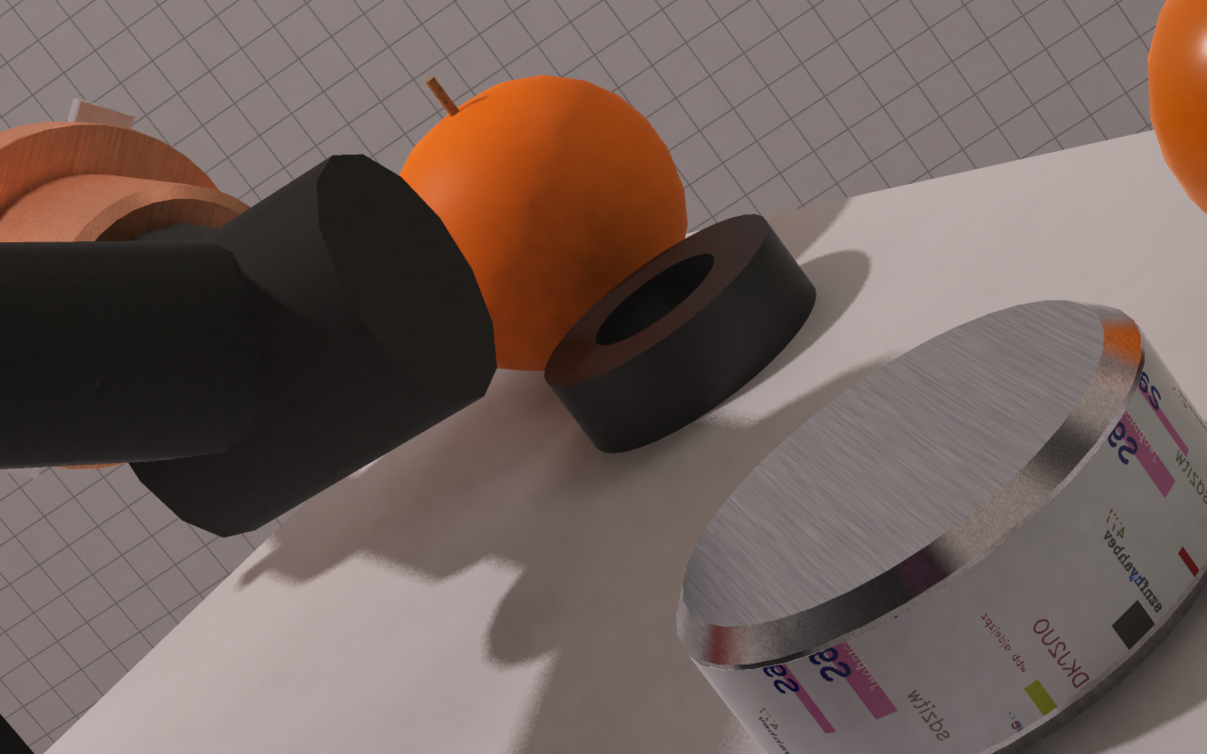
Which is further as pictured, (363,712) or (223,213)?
(223,213)

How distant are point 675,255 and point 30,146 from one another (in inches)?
6.26

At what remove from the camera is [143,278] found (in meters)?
0.596

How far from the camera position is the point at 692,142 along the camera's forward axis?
2.922m

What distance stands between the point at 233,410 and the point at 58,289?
43mm

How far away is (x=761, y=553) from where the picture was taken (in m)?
0.484

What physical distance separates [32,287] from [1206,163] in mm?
216

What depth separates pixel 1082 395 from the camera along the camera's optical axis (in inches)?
18.00

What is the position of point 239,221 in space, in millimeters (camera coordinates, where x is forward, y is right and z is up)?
(622, -71, 30)

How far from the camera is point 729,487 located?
626 mm

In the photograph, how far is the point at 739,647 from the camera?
0.465 metres

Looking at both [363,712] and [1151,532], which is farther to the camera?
[363,712]

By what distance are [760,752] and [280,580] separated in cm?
27.6

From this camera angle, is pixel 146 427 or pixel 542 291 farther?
pixel 542 291

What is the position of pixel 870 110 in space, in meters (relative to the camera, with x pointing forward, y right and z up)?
(2.900, 0.245, 0.244)

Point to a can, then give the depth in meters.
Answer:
[958, 543], 0.446 meters

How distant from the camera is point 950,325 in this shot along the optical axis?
624mm

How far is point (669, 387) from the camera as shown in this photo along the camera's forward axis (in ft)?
2.202
